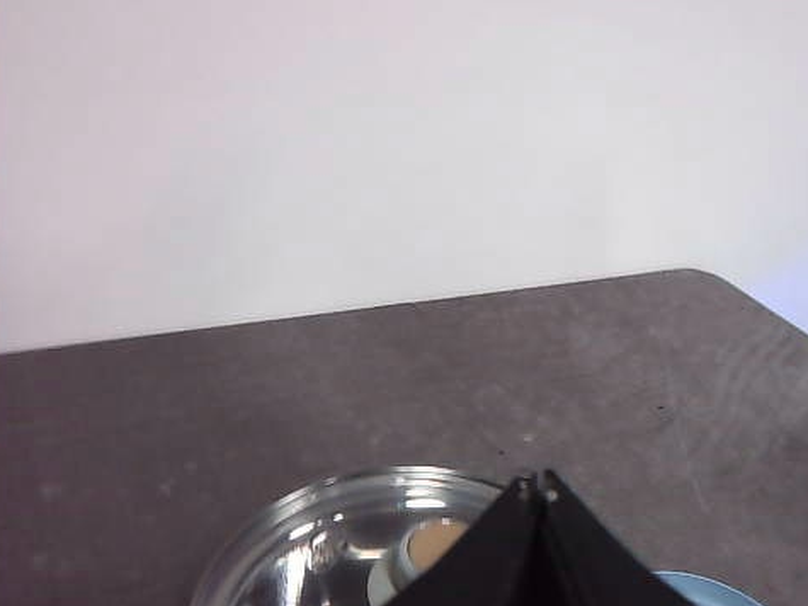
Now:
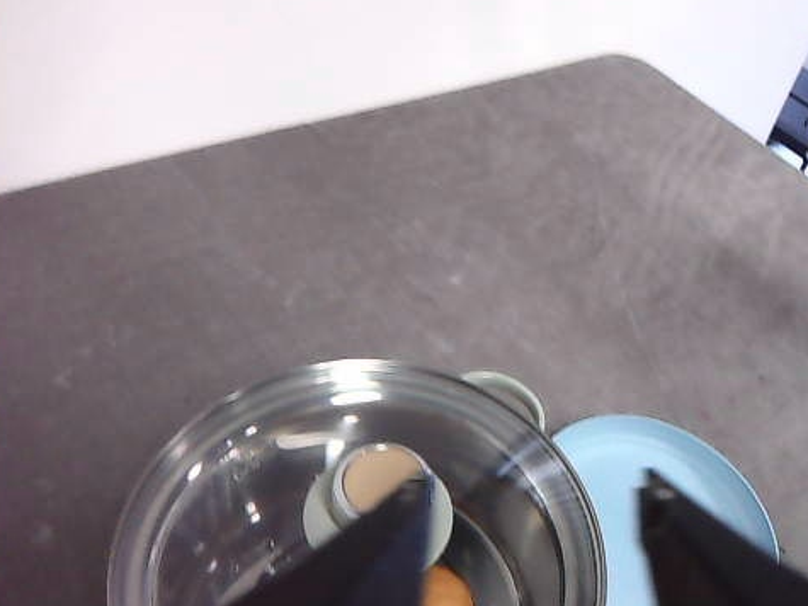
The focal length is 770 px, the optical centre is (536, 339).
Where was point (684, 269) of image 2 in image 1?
[751, 450]
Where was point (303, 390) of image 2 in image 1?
[380, 488]
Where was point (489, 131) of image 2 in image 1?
[569, 320]
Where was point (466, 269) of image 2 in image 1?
[539, 430]
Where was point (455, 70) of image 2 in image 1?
[543, 269]
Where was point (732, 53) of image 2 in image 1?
[802, 277]
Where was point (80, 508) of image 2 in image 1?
[160, 599]
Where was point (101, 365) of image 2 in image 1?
[201, 478]
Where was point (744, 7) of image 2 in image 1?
out of view
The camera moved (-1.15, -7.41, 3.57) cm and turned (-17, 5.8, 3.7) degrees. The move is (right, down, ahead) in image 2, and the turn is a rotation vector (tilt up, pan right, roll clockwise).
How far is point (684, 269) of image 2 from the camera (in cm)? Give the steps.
Match in image 1: (751, 450)
Lens distortion: small
Without the rotation = (751, 450) rotated by (17, -5.8, -3.7) degrees = (668, 208)
Disparity in y = 208 − 269 = -61 px
Pixels from centre = 208 − 339 = -131 px
Depth = (focal length × move down − pixels from centre × move ahead) / disparity = (770 × (-7.41) − (-131) × 3.57) / (-61) = (-5705.7 − (-467.67)) / (-61) = -5238.03 / (-61) = 85.9 cm
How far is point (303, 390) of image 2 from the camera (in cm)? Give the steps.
Match in image 1: (380, 488)
Lens distortion: small
Without the rotation = (380, 488) rotated by (17, -5.8, -3.7) degrees = (302, 271)
Disparity in y = 271 − 390 = -119 px
Pixels from centre = 271 − 339 = -68 px
Depth = (focal length × move down − pixels from centre × move ahead) / disparity = (770 × (-7.41) − (-68) × 3.57) / (-119) = (-5705.7 − (-242.76)) / (-119) = -5462.94 / (-119) = 45.9 cm
